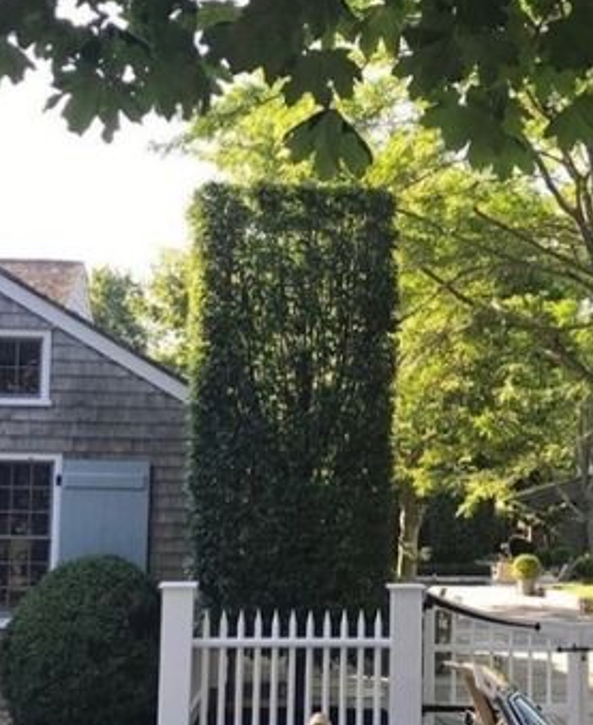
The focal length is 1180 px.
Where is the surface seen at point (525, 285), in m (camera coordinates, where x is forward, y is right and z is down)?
(15.04, 2.96, -0.99)

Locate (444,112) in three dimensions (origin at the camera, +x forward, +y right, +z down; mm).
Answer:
(4758, 598, -1007)

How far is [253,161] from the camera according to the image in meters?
14.1

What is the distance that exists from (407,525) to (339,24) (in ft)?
67.1

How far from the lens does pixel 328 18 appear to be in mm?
4194

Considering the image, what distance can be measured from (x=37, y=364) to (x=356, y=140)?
8.37 meters

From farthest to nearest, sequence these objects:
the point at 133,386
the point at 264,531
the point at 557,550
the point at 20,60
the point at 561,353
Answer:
the point at 557,550, the point at 561,353, the point at 133,386, the point at 264,531, the point at 20,60

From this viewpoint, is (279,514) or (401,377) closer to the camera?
(279,514)

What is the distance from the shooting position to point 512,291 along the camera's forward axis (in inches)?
592

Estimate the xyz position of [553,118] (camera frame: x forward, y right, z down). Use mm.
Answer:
(4893, 1074, -1019)

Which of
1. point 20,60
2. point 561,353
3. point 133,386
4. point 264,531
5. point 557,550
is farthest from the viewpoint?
point 557,550

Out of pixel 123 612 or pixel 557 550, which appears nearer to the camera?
pixel 123 612

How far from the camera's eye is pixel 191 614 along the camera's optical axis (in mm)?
8079

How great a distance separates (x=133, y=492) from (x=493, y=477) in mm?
10989

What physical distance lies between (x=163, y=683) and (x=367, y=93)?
8337 millimetres

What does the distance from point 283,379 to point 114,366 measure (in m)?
2.94

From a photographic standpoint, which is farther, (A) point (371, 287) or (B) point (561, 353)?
(B) point (561, 353)

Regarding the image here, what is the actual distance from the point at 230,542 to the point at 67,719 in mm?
2162

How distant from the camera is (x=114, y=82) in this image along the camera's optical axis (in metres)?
4.70

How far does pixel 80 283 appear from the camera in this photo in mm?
23429

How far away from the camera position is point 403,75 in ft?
14.8

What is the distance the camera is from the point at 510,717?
14.1 ft

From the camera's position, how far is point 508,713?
14.1 ft
